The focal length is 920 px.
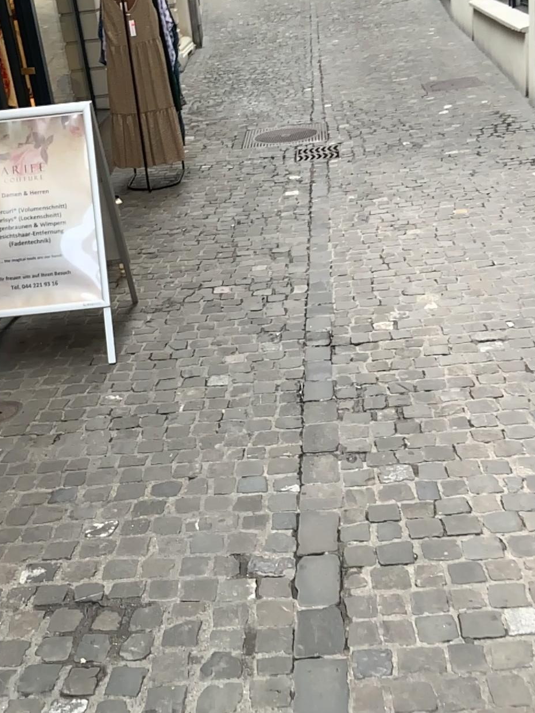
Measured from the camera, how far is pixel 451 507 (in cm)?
273

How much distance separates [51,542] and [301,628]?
0.87 metres

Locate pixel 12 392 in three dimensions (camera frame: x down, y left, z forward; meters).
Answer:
(0.15, 1.07, 3.86)

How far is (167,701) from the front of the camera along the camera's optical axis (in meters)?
2.15

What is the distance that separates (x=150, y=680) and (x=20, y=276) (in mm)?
2283

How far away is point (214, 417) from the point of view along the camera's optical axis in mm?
3448

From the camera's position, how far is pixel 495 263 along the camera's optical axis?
4.64 metres

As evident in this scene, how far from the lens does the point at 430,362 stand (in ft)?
12.1

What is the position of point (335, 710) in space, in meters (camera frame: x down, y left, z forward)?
(0.77, -0.15, 2.08)

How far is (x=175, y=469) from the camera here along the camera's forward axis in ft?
10.3

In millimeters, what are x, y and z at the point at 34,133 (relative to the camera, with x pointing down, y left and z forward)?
(-987, 1034, 3998)

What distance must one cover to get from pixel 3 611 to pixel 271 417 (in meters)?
1.23

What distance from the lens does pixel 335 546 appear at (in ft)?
8.63

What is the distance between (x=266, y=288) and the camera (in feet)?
15.3

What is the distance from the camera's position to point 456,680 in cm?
211
